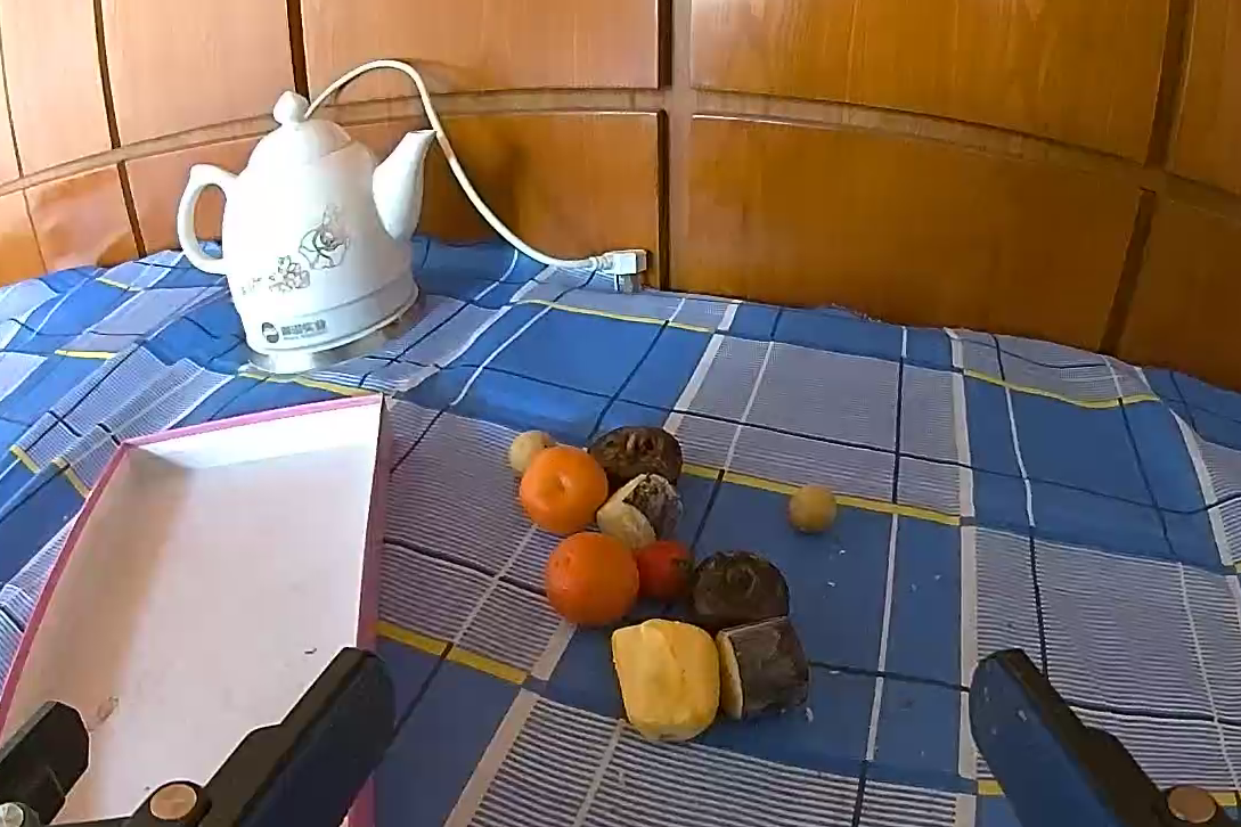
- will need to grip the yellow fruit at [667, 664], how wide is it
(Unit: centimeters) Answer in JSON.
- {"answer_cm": 3.7}
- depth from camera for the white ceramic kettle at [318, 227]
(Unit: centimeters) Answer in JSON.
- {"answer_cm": 41.9}
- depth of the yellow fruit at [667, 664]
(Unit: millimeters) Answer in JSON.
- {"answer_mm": 246}
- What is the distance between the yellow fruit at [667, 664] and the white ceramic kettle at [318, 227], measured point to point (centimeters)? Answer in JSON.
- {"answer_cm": 37.6}
